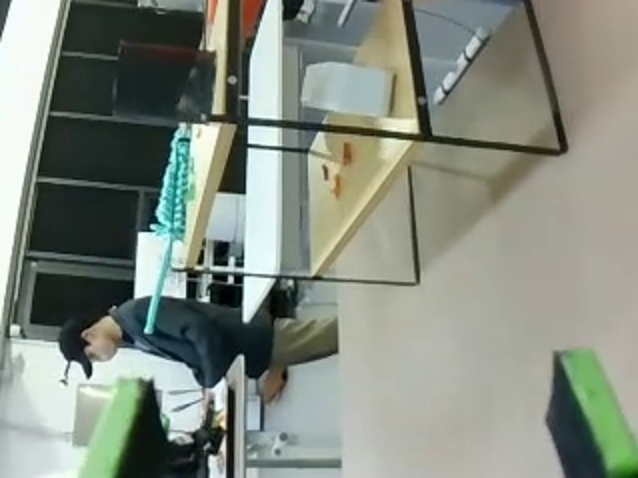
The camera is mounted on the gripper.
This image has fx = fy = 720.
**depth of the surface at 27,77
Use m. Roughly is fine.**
Looks like 5.67 m.

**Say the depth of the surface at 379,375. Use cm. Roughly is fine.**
Looks like 117 cm.

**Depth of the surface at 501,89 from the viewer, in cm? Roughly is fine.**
82 cm from the camera.

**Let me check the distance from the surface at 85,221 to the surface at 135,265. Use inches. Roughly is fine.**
It's about 22 in.

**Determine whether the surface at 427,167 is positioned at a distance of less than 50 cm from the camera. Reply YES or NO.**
NO

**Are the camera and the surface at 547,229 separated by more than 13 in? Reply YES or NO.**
YES

